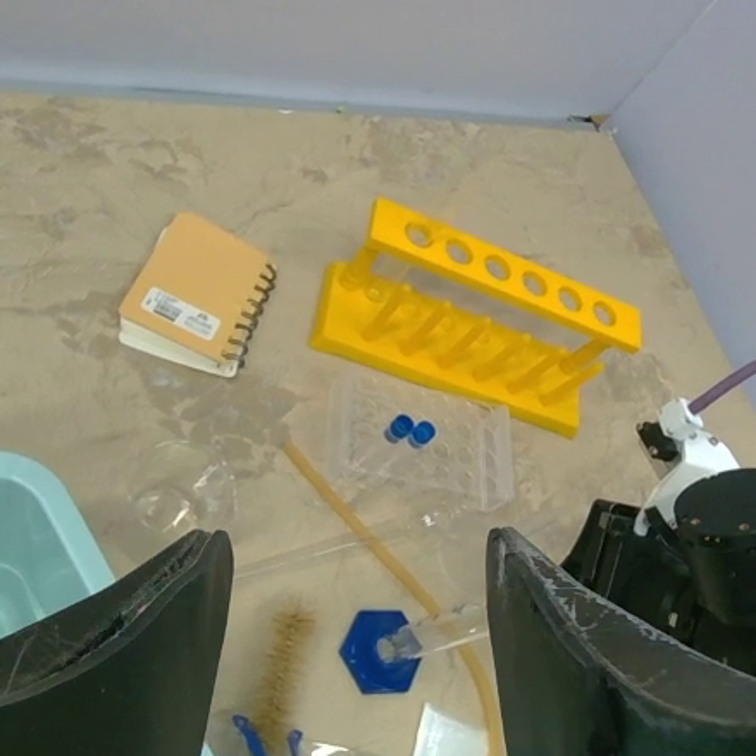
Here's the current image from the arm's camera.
Prompt: What's the lateral misalignment of the spiral notebook relative to the jaws? (Unit: inches) Return JSON. Use signs: + is right.
Response: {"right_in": -5.0}

Prompt: Range to the spiral notebook? (Unit: inches) Return JSON.
Response: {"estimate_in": 20.0}

